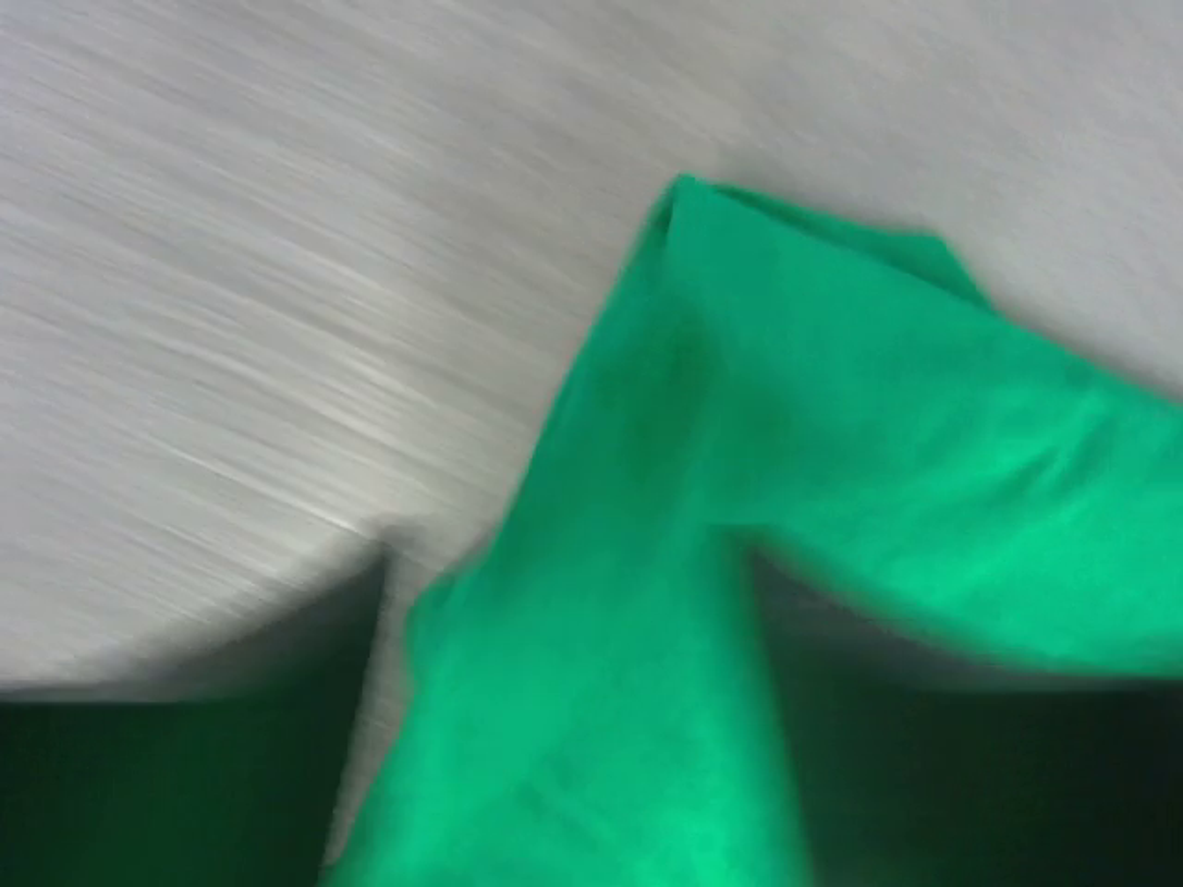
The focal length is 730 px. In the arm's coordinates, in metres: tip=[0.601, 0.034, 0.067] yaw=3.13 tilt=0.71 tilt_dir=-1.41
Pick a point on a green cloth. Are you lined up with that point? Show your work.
Green cloth: pixel (799, 379)
Where the gripper would land if it went straight down: (600, 489)
Gap right in the image ~ 0.049 m
Gap up in the image ~ 0.030 m
Image right, in the arm's axes = (cos(yaw), sin(yaw)) = (cos(3.13), sin(3.13)) = (-1.000, 0.012)
Image up, in the arm's axes = (-sin(yaw), cos(yaw)) = (-0.012, -1.000)
Move = gap right * image right + gap up * image up = 0.049 * (-1.000, 0.012) + 0.030 * (-0.012, -1.000) = (-0.049, -0.029) m
Goal = tip + move = (0.601, 0.034) + (-0.049, -0.029) = (0.552, 0.005) m
Length of the move = sqrt((-0.049)**2 + (-0.029)**2) = 0.057 m
Lined up (within 0.02 m)? 0.057 >= 0.02, so no
